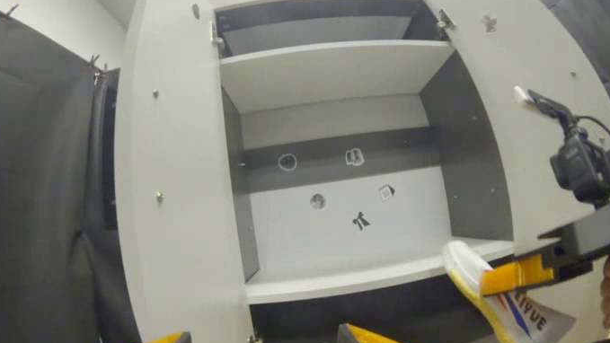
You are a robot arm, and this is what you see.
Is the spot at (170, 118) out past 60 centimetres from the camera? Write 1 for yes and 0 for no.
0
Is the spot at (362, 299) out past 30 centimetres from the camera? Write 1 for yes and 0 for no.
1
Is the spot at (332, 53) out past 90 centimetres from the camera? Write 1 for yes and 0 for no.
0
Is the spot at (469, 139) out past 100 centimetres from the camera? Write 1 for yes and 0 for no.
0
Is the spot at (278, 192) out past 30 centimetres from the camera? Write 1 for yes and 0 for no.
1
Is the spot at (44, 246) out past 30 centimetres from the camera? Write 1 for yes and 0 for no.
1
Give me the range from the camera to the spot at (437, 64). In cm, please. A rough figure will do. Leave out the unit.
57
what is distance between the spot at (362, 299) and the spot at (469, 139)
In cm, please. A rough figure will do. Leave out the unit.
46
